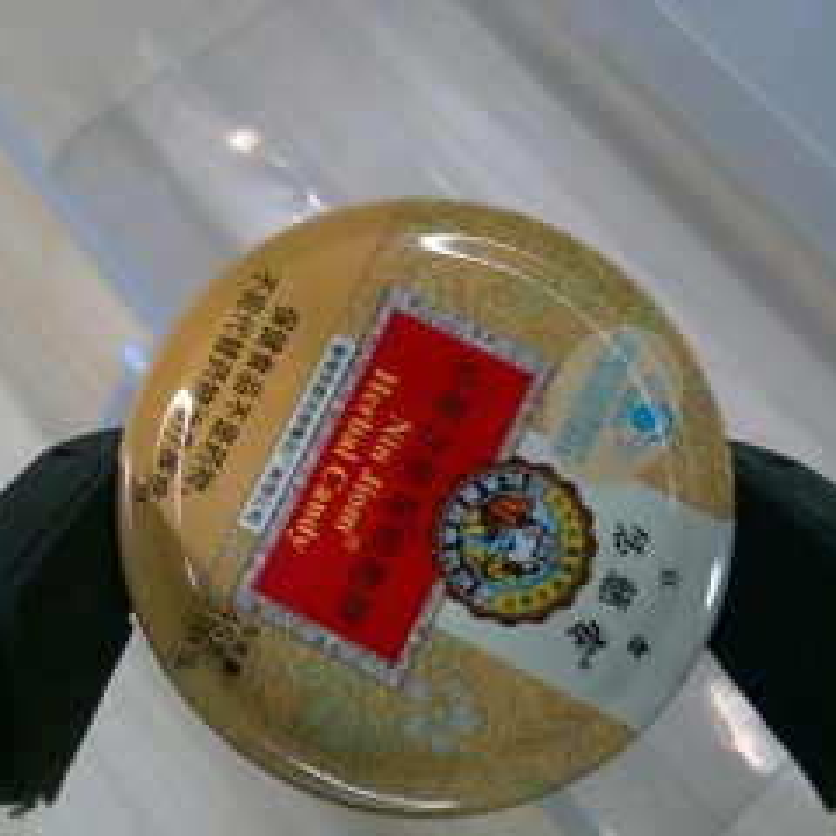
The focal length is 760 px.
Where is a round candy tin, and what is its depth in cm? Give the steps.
Pixel: (430, 478)
Opposite edges: (123, 508), (729, 508)
Size in pixels = 729 - 123 = 606 px
Physical size ~ 6.6 cm
Distance = focal length * physical size / size in pixels = 760 * 6.6 / 606 = 8.3 cm
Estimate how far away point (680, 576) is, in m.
0.080
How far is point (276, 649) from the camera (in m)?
0.080
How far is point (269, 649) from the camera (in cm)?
8.0
